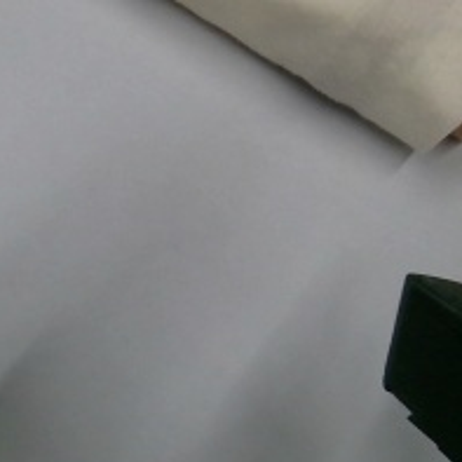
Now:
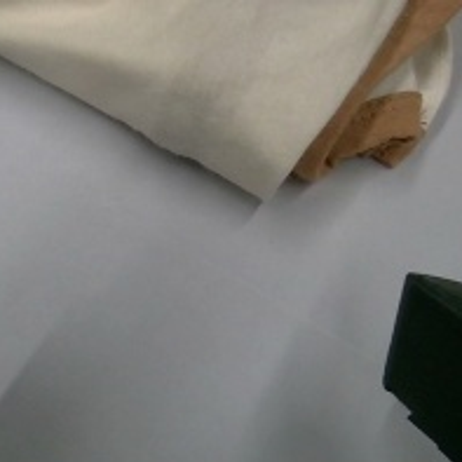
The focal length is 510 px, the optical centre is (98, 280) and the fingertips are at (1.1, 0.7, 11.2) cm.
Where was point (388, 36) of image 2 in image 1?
out of view
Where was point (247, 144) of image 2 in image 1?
[422, 93]
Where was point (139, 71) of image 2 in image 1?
[321, 12]
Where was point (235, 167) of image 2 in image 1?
[403, 115]
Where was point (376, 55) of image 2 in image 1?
out of view
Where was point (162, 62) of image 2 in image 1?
[349, 5]
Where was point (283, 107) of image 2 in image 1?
out of view
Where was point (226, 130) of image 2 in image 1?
[402, 77]
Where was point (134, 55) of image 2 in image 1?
out of view
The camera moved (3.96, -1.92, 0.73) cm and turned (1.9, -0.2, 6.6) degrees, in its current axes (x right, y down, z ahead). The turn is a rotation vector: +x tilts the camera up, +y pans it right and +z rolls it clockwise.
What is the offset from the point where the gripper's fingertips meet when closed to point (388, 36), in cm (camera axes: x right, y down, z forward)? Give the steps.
Same point in image 1: out of view, so can't triangulate
Depth ≈ 12.0 cm
Right of the camera = (x - centre x) * depth / focal length = (388 - 98) * 12.0 / 510 = 6.8 cm
Down from the camera = (y - centre y) * depth / focal length = (36 - 280) * 12.0 / 510 = -5.7 cm
Offset = (right, down, depth) - fingertips = (6.8, -5.7, 12.0) - (1.1, 0.7, 11.2) = (5.7, -6.4, 0.8) cm
Between the fingers? no
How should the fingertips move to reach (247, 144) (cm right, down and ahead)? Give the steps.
Same point in image 1: (422, 93)
Lens distortion: small
With the camera's turn undone = (422, 93) rotated by (-1.9, 0.2, -6.6) degrees = (398, 76)
Shift in x = 398 - 247 = 151 px
Pixels from centre = 398 - 98 = 300 px
Depth = (focal length * move right - pixels from centre * move ahead) / shift = (510 * 3.96 - 300 * 0.73) / 151 = (2019.6 - 219) / 151 = 1800.6 / 151 = 11.9 cm
Right of the camera = (x - centre x) * depth / focal length = (247 - 98) * 11.9 / 510 = 3.5 cm
Down from the camera = (y - centre y) * depth / focal length = (144 - 280) * 11.9 / 510 = -3.2 cm
Offset = (right, down, depth) - fingertips = (3.5, -3.2, 11.9) - (1.1, 0.7, 11.2) = (2.4, -3.9, 0.7) cm
Between the fingers? no
